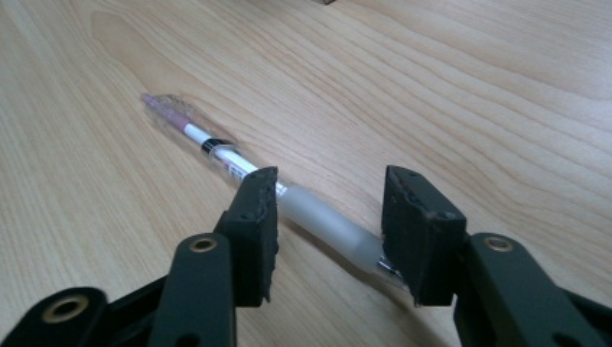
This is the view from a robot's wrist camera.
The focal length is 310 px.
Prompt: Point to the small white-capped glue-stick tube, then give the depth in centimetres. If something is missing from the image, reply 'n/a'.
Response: n/a

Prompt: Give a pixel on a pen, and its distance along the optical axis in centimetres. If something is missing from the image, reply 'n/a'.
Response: (238, 165), 12.8 cm

